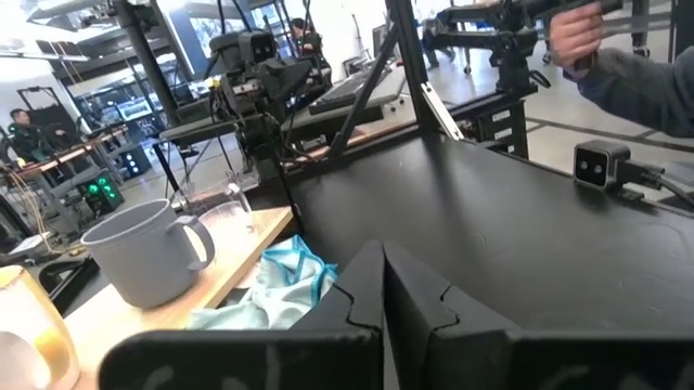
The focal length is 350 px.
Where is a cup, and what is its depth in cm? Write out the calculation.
Pixel: (138, 244)
Opposite edges: (109, 281), (197, 217)
Size in pixels = √((197 − 109)² + (281 − 217)²) = 109 px
Physical size ≈ 10.6 cm
Distance from the camera = focal length × physical size ÷ size in pixels = 350 × 10.6 ÷ 109 = 34.0 cm
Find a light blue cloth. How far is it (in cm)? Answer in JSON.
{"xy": [295, 280], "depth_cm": 36.4}
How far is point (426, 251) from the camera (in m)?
0.389
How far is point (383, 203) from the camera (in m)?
0.529
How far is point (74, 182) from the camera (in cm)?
451.0
